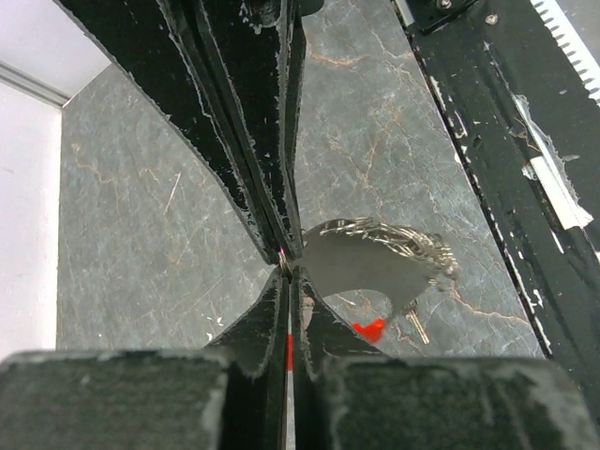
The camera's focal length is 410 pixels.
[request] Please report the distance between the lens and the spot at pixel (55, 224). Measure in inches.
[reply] About 30.9 inches from the camera.
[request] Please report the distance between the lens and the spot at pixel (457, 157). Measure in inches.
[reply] About 15.8 inches from the camera.
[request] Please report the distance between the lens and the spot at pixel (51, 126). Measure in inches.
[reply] About 34.5 inches from the camera.
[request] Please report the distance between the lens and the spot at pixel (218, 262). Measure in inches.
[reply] About 21.0 inches from the camera.
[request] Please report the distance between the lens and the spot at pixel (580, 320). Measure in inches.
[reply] About 12.5 inches from the camera.
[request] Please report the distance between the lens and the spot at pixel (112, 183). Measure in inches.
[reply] About 27.9 inches from the camera.
